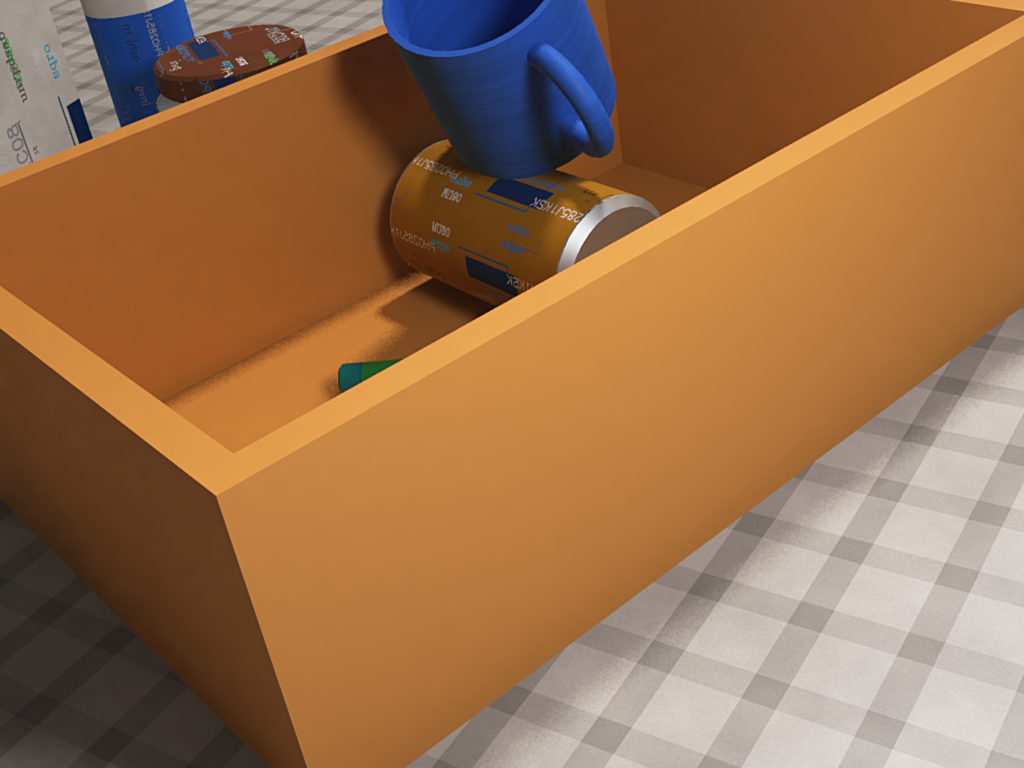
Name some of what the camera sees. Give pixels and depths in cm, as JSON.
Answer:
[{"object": "mug", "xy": [509, 79], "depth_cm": 52.2}]

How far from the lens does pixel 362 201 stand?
24.62 inches

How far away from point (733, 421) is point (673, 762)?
0.391 ft

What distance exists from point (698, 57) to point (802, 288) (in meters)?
0.240

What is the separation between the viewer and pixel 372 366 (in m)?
0.558

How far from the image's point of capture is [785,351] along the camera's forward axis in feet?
1.489

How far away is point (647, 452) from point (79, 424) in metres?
0.172

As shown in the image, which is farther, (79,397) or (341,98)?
(341,98)

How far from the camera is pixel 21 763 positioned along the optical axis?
1.379 ft

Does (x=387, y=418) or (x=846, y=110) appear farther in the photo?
(x=846, y=110)

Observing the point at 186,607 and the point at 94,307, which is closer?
the point at 186,607

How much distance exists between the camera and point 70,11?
3.911 feet

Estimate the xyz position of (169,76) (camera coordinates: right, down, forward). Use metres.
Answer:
(-0.176, -0.158, 0.683)

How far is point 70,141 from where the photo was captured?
0.672 metres

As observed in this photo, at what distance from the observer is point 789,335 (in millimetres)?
452

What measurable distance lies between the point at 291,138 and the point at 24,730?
0.910 feet

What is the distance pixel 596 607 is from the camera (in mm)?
432

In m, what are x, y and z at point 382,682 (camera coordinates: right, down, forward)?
(-0.037, 0.084, 0.377)
